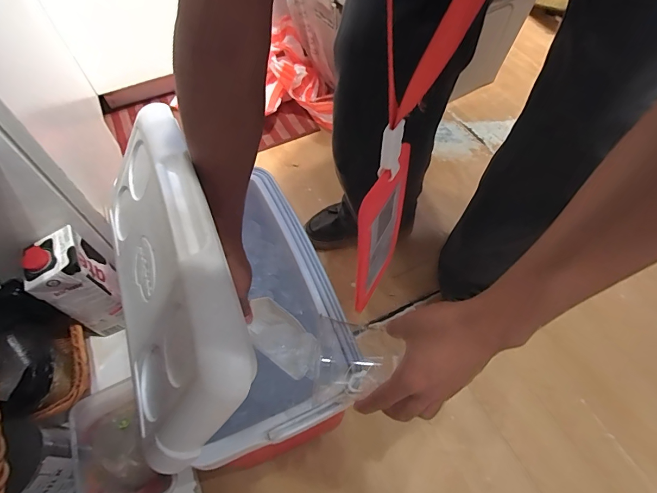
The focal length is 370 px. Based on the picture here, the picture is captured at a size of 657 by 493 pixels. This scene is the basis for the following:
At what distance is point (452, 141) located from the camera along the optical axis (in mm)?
1082

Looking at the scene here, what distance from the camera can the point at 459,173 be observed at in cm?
103.3

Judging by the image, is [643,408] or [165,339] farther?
[643,408]

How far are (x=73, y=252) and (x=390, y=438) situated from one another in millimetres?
577

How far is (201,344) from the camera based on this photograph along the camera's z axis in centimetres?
28.0

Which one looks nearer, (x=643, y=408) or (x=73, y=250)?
(x=73, y=250)

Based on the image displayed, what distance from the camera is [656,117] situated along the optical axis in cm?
21.5

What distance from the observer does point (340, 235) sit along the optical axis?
2.804 ft

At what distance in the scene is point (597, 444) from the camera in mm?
637

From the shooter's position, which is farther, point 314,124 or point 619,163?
point 314,124

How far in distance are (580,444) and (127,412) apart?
0.74 metres

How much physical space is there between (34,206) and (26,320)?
217 millimetres

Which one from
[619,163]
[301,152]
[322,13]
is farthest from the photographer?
[301,152]

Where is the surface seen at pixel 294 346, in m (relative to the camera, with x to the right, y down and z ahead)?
(-0.042, 0.125, 0.460)

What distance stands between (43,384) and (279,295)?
363 mm

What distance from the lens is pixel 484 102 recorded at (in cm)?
110.6

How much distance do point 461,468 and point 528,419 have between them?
150 millimetres

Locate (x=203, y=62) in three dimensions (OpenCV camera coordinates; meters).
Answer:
(-0.102, -0.150, 0.301)

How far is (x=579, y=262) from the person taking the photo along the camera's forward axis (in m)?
0.24

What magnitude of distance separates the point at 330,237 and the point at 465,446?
1.568 ft

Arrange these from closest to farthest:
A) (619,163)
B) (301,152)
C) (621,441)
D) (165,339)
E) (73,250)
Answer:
1. (619,163)
2. (165,339)
3. (73,250)
4. (621,441)
5. (301,152)

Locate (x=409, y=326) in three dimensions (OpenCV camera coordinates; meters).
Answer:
(0.075, 0.074, 0.345)

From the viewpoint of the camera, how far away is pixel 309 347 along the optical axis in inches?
18.17
